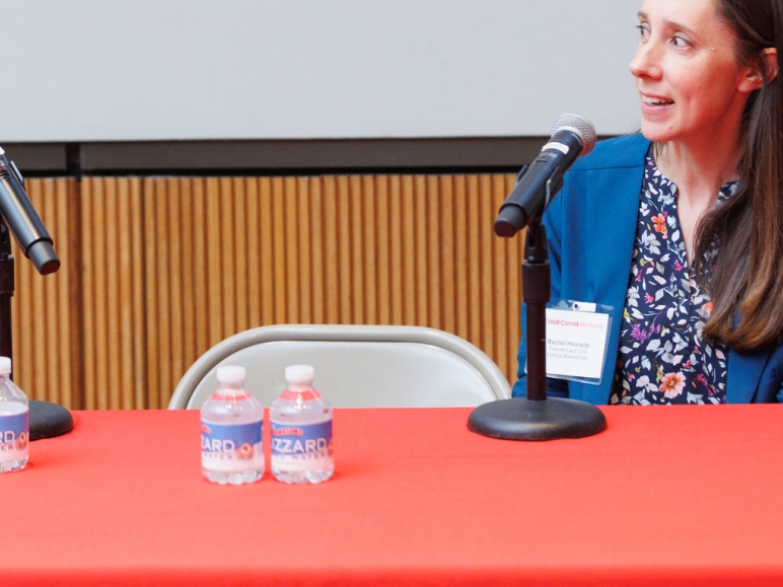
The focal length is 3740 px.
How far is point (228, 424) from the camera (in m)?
3.944
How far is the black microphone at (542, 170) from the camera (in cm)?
407.9
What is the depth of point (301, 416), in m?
3.944
